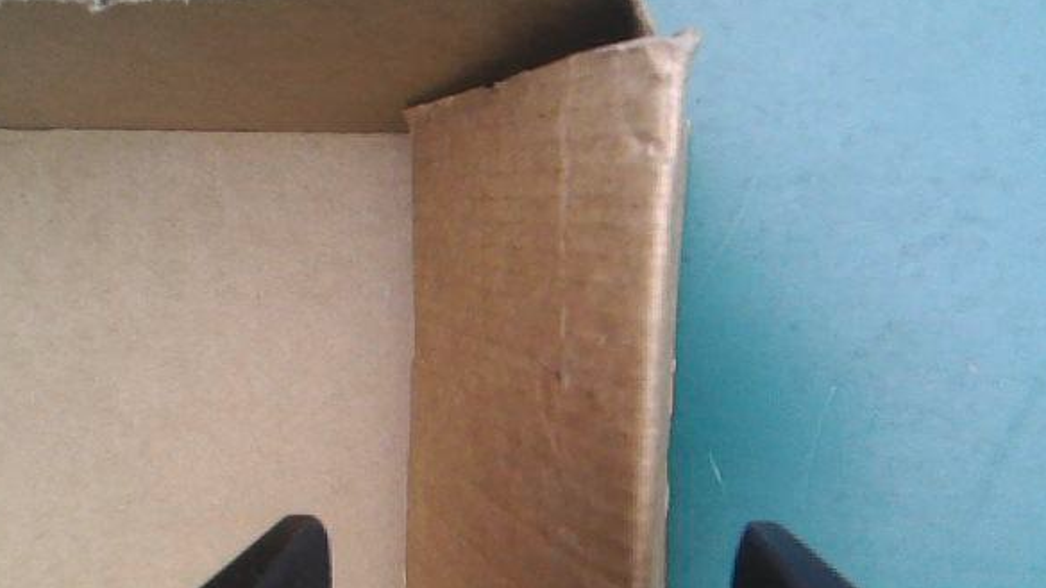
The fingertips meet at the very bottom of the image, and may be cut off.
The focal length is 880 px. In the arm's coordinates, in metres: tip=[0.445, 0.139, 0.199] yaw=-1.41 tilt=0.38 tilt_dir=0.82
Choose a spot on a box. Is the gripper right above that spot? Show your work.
Box: at (310, 247)
Spot straight below the gripper: (625, 448)
Offset right in the picture ≈ -0.084 m
Offset up in the picture ≈ 0.050 m
Picture right, in the arm's axes = (cos(yaw), sin(yaw)) = (cos(-1.41), sin(-1.41)) = (0.160, -0.987)
Picture up, in the arm's axes = (-sin(yaw), cos(yaw)) = (0.987, 0.160)
Move = offset right × picture right + offset up × picture up = -0.084 × (0.160, -0.987) + 0.050 × (0.987, 0.160) = (0.036, 0.091) m
New position = tip + move = (0.445, 0.139) + (0.036, 0.091) = (0.481, 0.230) m
Distance to move = √(0.036² + 0.091²) = 0.098 m
Lined up (within 0.02 m)? 0.098 ≥ 0.02, so no
